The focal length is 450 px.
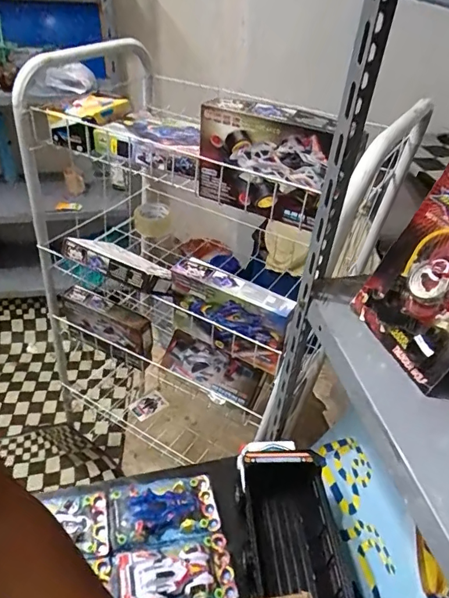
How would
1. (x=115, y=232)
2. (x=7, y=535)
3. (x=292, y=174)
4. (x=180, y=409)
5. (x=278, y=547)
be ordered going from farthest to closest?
(x=180, y=409) → (x=115, y=232) → (x=278, y=547) → (x=292, y=174) → (x=7, y=535)

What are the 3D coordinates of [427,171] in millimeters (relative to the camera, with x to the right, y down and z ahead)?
(952, -598, 2118)

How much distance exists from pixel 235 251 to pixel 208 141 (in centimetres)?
151.1

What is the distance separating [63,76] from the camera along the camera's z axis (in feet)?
5.32

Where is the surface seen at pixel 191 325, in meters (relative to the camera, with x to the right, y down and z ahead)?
(-0.064, 0.051, 0.866)

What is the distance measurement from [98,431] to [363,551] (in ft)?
4.21

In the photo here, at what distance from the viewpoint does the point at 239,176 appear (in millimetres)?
679

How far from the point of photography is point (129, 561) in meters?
0.64

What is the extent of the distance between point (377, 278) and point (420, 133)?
0.39 meters

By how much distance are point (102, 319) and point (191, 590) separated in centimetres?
60.3

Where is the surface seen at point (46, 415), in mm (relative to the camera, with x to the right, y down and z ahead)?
(-717, 473, 1827)

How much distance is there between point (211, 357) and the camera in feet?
3.38

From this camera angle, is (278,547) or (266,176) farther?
(278,547)

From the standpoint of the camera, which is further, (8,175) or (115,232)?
(8,175)

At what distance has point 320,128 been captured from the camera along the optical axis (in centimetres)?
60.0

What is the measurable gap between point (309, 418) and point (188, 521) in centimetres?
129.2

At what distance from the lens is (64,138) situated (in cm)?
84.2

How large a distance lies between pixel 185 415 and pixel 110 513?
1.10m

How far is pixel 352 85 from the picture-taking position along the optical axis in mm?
472

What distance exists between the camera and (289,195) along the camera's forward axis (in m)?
0.65

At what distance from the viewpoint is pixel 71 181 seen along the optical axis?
1.97m

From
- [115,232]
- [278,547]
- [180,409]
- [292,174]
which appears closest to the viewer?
[292,174]

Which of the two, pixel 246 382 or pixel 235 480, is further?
pixel 246 382
